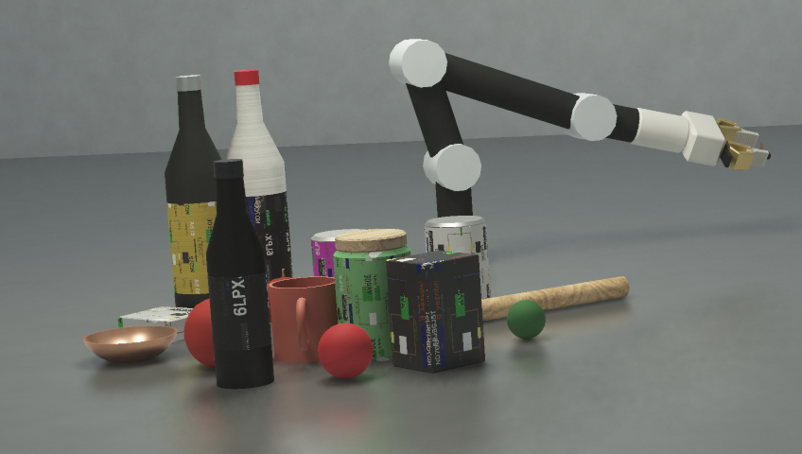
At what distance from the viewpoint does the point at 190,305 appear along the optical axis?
7.886ft

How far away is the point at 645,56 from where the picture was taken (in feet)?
15.034

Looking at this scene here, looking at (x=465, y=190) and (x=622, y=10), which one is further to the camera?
(x=622, y=10)

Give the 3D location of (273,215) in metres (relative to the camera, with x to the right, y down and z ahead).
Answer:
(-0.156, -0.014, 2.431)

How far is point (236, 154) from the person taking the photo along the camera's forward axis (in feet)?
7.958

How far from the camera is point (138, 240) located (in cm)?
325.2

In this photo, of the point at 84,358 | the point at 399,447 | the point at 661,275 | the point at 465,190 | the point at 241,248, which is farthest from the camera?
the point at 465,190

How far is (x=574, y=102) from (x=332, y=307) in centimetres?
74.6

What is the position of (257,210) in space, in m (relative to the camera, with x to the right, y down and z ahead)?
(-0.175, -0.020, 2.423)

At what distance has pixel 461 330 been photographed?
2055mm

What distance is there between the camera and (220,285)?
2.013m

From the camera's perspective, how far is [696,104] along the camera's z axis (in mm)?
4567

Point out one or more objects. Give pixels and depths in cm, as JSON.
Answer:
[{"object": "ball", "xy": [526, 319], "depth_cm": 216.4}, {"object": "bowl", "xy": [130, 342], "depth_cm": 217.3}]

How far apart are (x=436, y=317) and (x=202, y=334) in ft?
0.846

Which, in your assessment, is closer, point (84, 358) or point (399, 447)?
point (399, 447)

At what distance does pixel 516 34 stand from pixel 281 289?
2604 mm

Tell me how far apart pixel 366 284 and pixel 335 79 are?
2727mm

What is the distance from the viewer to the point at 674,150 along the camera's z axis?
2820 mm
